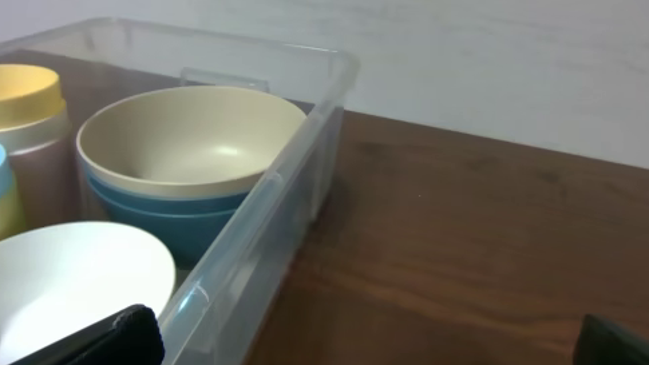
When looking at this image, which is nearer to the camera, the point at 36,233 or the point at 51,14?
the point at 36,233

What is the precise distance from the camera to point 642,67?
1.576ft

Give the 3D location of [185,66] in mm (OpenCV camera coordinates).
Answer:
(-133, -112, 431)

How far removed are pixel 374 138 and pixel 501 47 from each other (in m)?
0.195

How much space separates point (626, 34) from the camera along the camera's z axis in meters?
0.470

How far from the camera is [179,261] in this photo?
31.6cm

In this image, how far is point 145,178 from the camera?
0.387 metres

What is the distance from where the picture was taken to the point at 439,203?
17.56 inches

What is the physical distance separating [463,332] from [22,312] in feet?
0.934

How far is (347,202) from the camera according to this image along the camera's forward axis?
1.452ft

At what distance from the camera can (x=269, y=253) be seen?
28.5 centimetres

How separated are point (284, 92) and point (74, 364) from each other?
1.158 feet

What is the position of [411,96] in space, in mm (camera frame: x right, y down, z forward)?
(122, -119, 598)

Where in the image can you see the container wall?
[260,244]

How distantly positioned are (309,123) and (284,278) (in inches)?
5.49

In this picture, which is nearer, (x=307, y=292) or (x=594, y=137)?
(x=307, y=292)

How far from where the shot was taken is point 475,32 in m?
0.528
